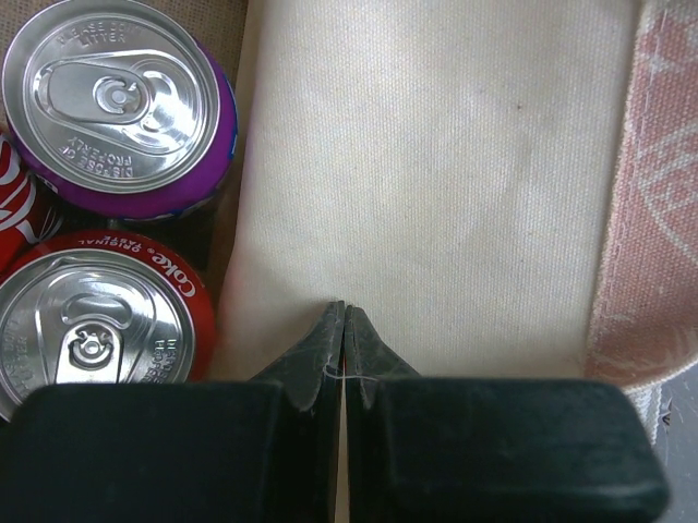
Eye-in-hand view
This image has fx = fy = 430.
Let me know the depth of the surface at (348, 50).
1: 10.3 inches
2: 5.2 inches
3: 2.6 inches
2
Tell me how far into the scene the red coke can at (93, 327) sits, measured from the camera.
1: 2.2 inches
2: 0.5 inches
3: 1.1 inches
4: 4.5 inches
4
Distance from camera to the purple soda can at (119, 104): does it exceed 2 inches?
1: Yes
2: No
1
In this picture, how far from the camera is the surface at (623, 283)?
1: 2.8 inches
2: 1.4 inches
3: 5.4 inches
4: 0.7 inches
3
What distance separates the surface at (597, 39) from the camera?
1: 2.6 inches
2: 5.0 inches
2
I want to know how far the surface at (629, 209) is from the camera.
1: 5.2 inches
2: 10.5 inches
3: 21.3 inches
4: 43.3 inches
1
